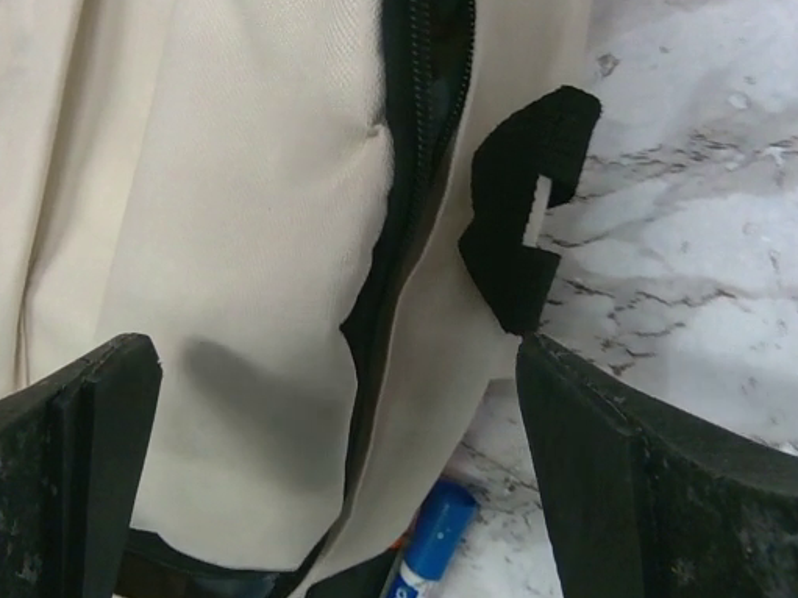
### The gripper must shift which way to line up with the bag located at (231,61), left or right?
left

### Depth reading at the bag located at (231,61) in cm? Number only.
17.0

